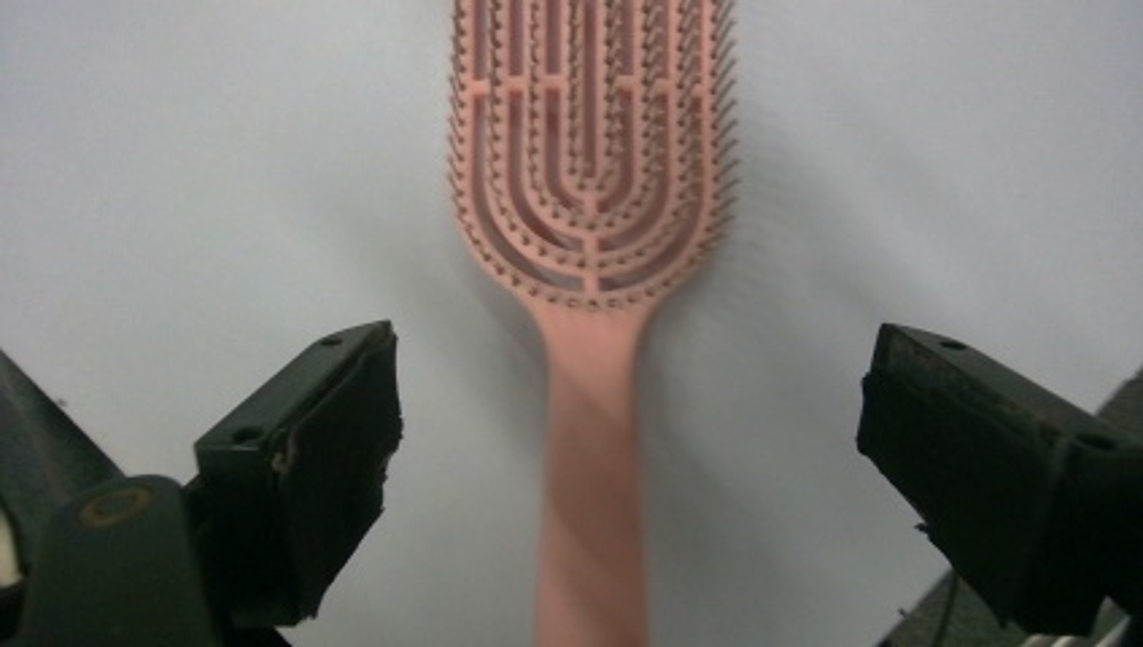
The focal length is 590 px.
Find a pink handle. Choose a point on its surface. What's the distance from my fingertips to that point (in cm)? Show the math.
Where the fingertips would meet: at (617, 357), depth ≈ 11.2 cm
Pink handle: at (594, 572), depth ≈ 13.3 cm
Forward = object depth − fingertip depth = 13.3 − 11.2 = 2.1 cm
Right of the fingertips ≈ -0.3 cm
Down from the fingertips ≈ 5.0 cm
Straight-line distance = √(forward² + right² + down²) = √(2.1² + (-0.3)² + 5.0²) = 5.4 cm
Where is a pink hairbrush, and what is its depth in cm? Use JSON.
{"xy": [594, 125], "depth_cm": 14.8}
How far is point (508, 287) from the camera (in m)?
0.142
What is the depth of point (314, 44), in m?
0.158
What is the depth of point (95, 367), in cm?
15.6
